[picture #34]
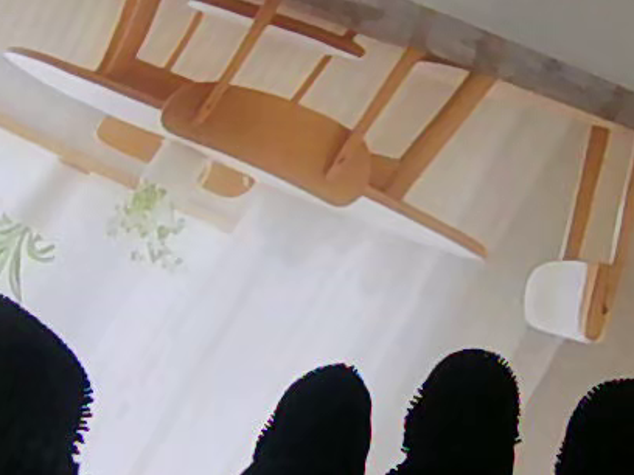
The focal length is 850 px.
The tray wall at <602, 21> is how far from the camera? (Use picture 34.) ~30.7 cm.
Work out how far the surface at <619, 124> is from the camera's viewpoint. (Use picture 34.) ~52.8 cm.
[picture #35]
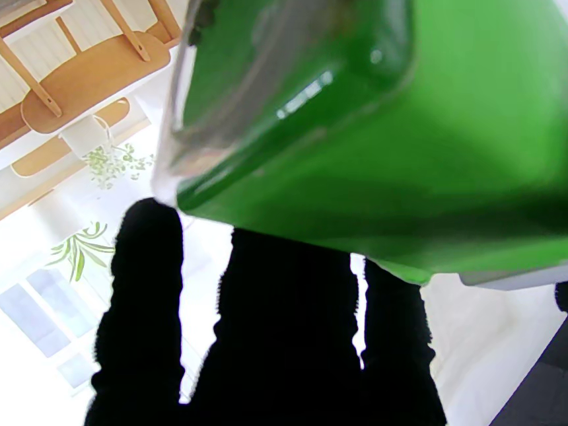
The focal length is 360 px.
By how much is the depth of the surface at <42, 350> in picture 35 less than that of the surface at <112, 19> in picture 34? 23.0 cm.
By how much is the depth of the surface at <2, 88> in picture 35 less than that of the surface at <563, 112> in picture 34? 12.0 cm.
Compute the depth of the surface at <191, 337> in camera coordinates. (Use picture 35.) ~48.5 cm.
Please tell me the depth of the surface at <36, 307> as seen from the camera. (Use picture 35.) ~45.0 cm.
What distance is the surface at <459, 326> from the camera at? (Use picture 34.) ~50.2 cm.
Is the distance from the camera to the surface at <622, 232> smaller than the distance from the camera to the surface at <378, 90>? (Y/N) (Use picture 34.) Y.
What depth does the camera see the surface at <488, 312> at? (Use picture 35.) ~71.2 cm.
